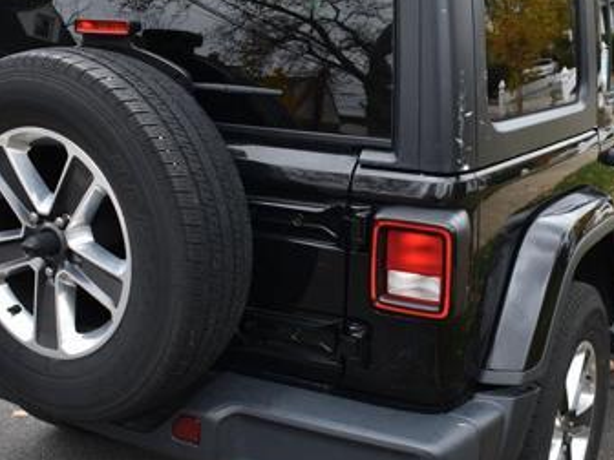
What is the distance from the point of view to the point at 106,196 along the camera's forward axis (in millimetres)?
2367

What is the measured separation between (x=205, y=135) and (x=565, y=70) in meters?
1.29

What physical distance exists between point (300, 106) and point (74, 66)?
1.91 ft

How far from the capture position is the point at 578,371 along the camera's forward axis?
2942 millimetres

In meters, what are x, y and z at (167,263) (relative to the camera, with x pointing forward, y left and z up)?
(2.24, 0.33, -0.08)

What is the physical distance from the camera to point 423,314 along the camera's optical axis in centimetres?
232

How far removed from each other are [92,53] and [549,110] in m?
1.36

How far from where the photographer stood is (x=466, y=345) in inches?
95.0

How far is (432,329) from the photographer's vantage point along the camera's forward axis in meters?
2.34

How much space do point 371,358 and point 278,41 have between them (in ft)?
2.86

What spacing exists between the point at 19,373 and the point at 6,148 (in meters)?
0.61

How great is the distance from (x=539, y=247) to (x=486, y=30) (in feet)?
2.01

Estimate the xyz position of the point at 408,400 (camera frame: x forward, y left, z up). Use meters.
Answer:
(2.42, -0.26, -0.44)

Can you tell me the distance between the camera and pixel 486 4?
2.45 m

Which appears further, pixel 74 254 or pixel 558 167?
pixel 558 167

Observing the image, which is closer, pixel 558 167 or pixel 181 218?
pixel 181 218

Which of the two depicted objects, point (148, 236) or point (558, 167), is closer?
point (148, 236)

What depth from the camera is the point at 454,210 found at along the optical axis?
229 centimetres

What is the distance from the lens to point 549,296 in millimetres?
2538

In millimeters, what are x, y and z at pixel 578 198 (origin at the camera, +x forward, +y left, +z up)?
(2963, -863, 102)

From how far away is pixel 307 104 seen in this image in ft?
8.15
